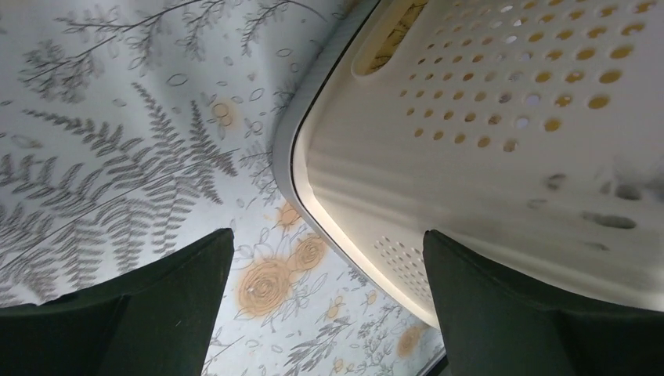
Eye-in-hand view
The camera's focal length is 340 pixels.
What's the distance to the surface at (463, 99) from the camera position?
roughly 136 mm
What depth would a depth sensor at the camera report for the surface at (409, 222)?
roughly 146 mm
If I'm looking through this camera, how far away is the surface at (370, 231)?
roughly 176 mm
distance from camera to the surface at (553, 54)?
roughly 120 mm
